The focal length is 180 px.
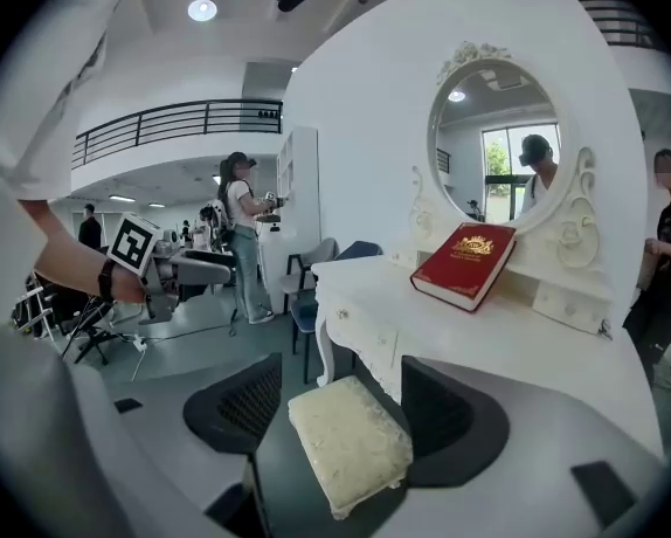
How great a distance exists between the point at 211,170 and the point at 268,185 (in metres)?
1.449

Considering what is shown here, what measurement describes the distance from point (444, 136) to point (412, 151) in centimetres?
15.2

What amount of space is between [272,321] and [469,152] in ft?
6.190

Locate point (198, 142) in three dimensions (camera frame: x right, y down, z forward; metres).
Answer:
(-2.640, -2.437, 2.436)

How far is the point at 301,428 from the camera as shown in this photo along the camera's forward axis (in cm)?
39.0

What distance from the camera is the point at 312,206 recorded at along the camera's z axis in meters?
1.719

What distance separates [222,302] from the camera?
2118 millimetres

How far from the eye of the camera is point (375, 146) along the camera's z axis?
2.832 feet

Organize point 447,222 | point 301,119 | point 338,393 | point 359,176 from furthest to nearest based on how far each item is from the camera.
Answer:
point 301,119 → point 359,176 → point 447,222 → point 338,393

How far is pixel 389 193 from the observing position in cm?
84.9

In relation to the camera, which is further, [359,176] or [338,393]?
[359,176]

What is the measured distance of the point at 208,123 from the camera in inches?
96.66

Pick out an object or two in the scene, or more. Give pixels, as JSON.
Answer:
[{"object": "stool", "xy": [348, 439]}]

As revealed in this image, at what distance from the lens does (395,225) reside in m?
0.856

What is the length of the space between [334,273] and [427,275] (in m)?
0.331

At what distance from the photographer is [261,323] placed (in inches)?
65.11

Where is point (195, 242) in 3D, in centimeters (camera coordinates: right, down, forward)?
(-307.7, -57.9, 327.7)
